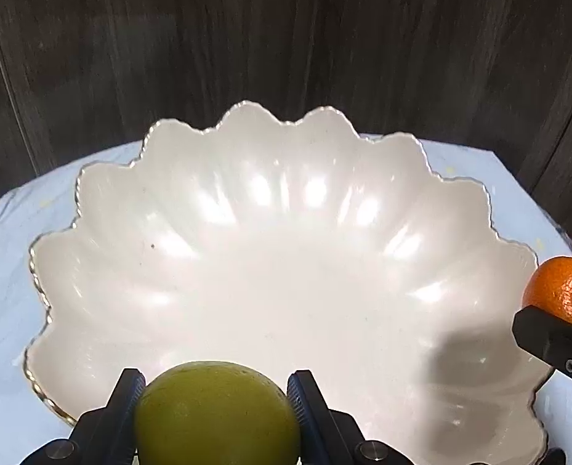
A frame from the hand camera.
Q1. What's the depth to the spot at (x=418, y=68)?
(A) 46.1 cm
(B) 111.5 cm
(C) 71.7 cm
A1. A

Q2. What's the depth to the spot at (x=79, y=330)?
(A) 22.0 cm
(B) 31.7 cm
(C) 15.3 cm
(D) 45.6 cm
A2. C

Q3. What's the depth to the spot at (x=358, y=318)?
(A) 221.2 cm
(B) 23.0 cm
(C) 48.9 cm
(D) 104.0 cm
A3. B

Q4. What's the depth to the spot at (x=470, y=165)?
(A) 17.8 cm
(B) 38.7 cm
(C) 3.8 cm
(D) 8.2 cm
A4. B

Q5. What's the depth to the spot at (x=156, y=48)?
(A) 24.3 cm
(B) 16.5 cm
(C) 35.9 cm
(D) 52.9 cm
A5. C

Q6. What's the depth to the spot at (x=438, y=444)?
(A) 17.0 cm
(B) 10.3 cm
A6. A

